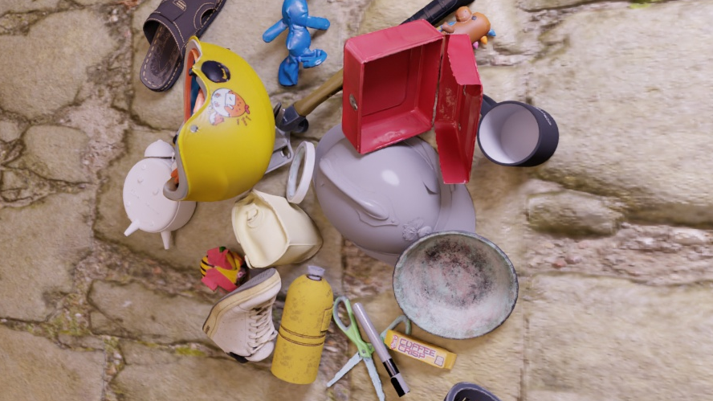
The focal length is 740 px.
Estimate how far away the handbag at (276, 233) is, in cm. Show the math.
Opposite edges: (232, 229), (318, 229)
Real size across the view ≈ 12.6 cm
Size in pixels = 318 - 232 = 86 px
Distance = focal length · real size / size in pixels = 740 · 12.6 / 86 = 108.4 cm
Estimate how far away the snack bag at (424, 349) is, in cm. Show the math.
Opposite edges: (383, 336), (454, 363)
Real size across the view ≈ 10.4 cm
Size in pixels = √((454 - 383)² + (363 - 336)²) = 76 px
Distance = focal length · real size / size in pixels = 740 · 10.4 / 76 = 101.3 cm
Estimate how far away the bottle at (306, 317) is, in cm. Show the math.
Opposite edges: (318, 266), (291, 383)
Real size across the view ≈ 17.6 cm
Size in pixels = √((318 - 291)² + (383 - 266)²) = 120 px
Distance = focal length · real size / size in pixels = 740 · 17.6 / 120 = 108.5 cm
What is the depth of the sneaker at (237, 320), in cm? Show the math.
Opposite edges: (260, 271), (260, 361)
Real size across the view ≈ 13.3 cm
Size in pixels = 361 - 271 = 90 px
Distance = focal length · real size / size in pixels = 740 · 13.3 / 90 = 109.4 cm
